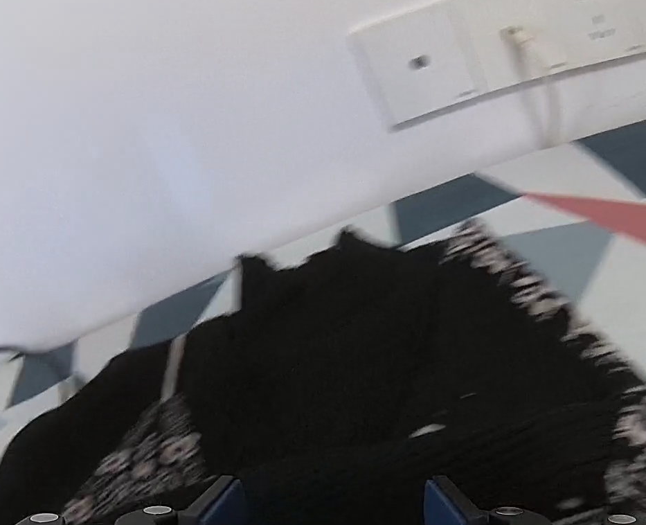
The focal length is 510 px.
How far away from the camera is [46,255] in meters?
0.492

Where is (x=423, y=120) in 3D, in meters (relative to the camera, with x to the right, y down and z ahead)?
(0.087, -0.128, 0.444)

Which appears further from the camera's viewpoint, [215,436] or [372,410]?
[215,436]

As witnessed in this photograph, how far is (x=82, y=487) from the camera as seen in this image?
0.322 metres

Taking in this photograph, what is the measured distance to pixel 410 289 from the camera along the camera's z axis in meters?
0.328

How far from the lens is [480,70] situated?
41.7 centimetres

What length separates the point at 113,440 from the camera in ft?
1.141

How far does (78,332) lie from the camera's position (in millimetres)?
543

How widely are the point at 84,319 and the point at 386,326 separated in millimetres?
376

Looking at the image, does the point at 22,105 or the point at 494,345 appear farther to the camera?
the point at 22,105

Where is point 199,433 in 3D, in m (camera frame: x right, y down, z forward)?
(-0.082, 0.109, 0.319)

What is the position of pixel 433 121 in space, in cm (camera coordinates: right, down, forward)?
(9.5, -12.8, 44.4)

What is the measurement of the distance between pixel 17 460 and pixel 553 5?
1.904ft

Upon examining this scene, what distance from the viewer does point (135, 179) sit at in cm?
46.1

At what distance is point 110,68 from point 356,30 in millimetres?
210

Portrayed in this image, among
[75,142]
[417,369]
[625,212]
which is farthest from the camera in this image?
[75,142]

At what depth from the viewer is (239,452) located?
28.9cm

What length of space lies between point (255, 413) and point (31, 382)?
34.4cm

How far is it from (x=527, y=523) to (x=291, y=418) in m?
0.224

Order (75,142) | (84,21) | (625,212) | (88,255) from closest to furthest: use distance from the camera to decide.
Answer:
(625,212) < (84,21) < (75,142) < (88,255)

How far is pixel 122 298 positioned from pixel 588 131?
0.500 m

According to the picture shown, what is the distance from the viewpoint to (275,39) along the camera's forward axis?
0.406m

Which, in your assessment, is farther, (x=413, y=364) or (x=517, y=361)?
(x=413, y=364)
